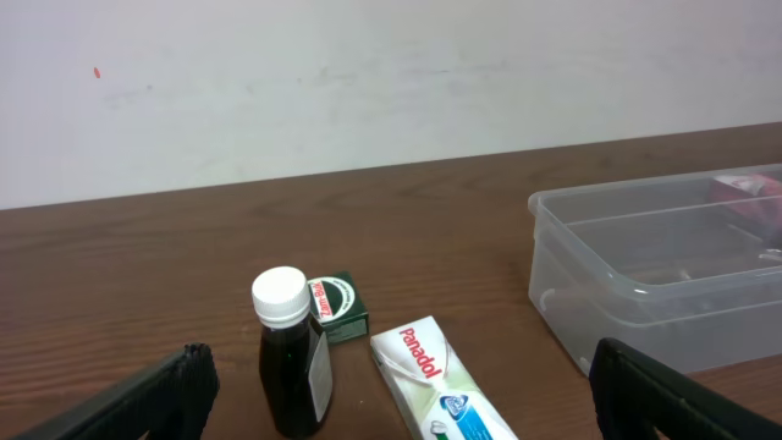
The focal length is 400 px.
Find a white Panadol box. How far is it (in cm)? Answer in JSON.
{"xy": [449, 413], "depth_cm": 23.0}
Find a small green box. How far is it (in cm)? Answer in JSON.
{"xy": [340, 313], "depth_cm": 31.2}
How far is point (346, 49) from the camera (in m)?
0.537
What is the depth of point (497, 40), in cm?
57.7
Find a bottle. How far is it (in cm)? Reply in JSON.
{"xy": [295, 364], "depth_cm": 21.9}
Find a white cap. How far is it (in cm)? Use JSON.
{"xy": [281, 289], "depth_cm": 20.7}
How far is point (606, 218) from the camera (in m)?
0.318
